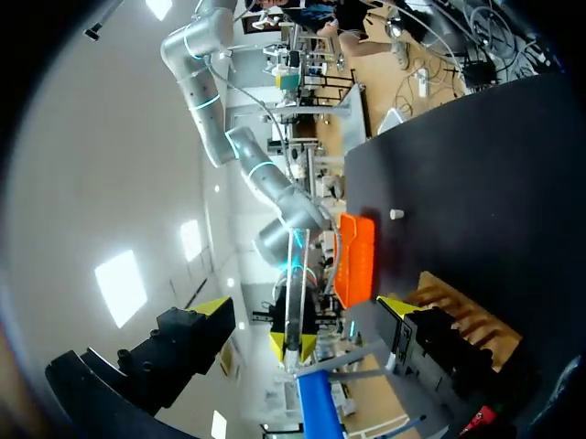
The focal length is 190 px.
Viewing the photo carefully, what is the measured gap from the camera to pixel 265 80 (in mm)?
4450

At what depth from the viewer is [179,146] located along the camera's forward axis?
2462 millimetres

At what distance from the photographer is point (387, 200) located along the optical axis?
0.46 m

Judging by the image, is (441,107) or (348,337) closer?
(441,107)

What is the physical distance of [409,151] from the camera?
33.5 centimetres

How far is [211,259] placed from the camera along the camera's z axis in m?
3.74

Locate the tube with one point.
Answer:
(295, 297)

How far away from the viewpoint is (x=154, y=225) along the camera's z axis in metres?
1.90

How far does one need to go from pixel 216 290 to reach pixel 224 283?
1.259ft

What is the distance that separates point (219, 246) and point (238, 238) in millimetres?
1201

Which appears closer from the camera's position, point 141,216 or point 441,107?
point 441,107

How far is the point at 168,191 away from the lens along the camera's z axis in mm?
2267

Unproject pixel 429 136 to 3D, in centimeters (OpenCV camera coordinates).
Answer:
(22.6, -16.5, 26.4)

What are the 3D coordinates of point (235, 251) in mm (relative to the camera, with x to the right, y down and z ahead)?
(-1955, 665, 5417)

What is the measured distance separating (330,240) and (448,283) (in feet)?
11.67

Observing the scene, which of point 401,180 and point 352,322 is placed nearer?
point 401,180

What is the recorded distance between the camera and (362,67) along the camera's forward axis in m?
1.67

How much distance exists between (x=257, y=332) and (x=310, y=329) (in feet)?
21.43
